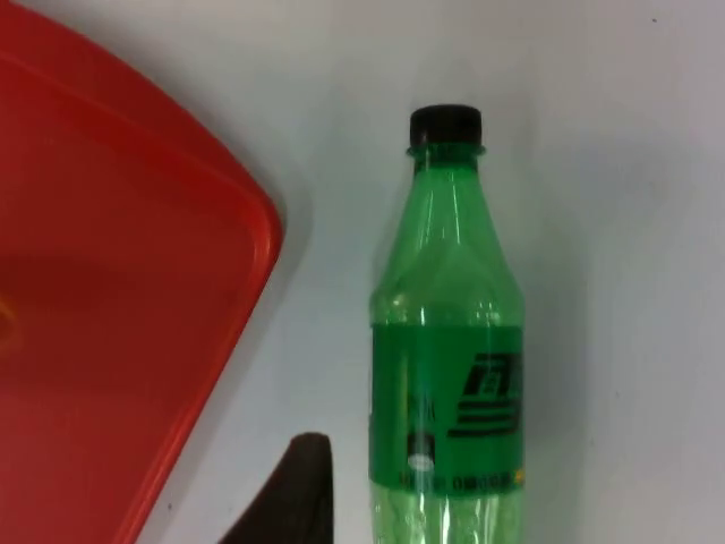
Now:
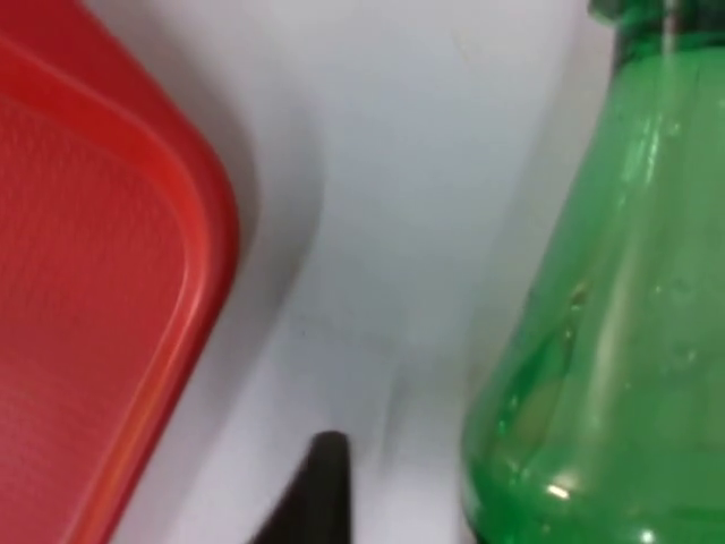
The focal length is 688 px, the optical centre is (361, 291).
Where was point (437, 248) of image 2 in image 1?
[370, 248]
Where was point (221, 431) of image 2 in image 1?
[274, 333]
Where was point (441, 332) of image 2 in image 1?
[372, 284]
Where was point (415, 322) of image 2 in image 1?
[361, 280]
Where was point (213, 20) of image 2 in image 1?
[274, 154]
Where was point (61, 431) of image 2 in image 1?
[202, 331]
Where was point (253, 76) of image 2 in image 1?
[291, 177]
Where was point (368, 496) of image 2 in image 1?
[341, 359]
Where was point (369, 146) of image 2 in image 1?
[341, 206]
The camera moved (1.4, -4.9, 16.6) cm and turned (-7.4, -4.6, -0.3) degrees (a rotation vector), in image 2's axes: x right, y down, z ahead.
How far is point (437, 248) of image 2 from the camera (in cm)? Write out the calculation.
In image 1: (370, 248)
Lens distortion: small
Without the rotation = (370, 248) rotated by (7.4, 4.6, 0.3) degrees = (427, 157)
Disparity in y = 157 - 248 = -91 px
Pixels from centre = 157 - 291 = -134 px
Depth = (focal length * move down - pixels from centre * move ahead) / disparity = (688 * (-4.9) - (-134) * 16.6) / (-91) = (-3371.2 - (-2224.4)) / (-91) = -1146.8 / (-91) = 12.6 cm
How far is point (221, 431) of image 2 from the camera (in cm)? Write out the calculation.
In image 1: (274, 333)
Lens distortion: small
Without the rotation = (274, 333) rotated by (7.4, 4.6, 0.3) degrees = (330, 244)
Disparity in y = 244 - 431 = -187 px
Pixels from centre = 244 - 291 = -47 px
Depth = (focal length * move down - pixels from centre * move ahead) / disparity = (688 * (-4.9) - (-47) * 16.6) / (-187) = (-3371.2 - (-780.2)) / (-187) = -2591 / (-187) = 13.9 cm
